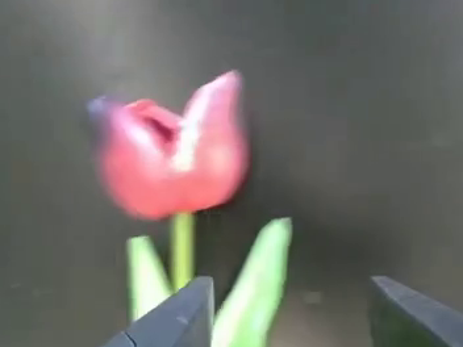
Should the end effector go left or right so it's aligned with the thin green stem @ (188, 238)?
A) left
B) right
A
If the hand keeps moving straight where it points, how far until the fingertips are level with the thin green stem @ (188, 238)?
A) 16.3 centimetres
B) 5.3 centimetres
C) 3.0 centimetres
D) 9.3 centimetres
B
